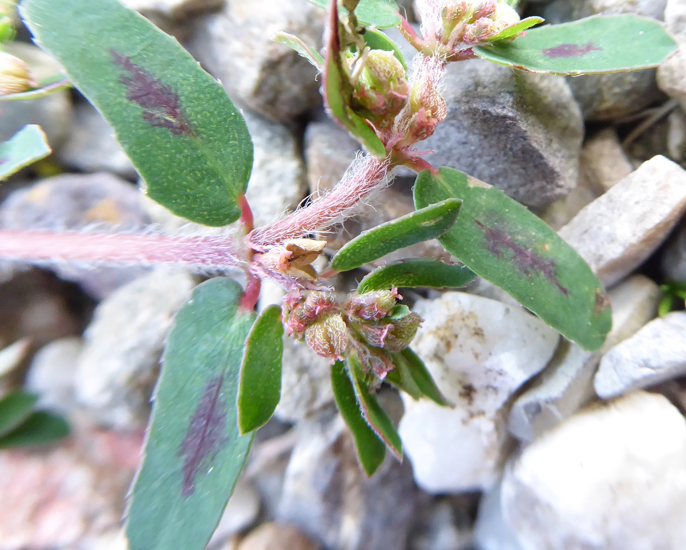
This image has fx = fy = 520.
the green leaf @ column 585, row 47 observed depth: 3 cm
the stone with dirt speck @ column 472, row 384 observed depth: 3 cm
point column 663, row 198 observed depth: 3 cm
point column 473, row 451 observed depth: 3 cm
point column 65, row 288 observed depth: 5 cm
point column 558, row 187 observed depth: 3 cm
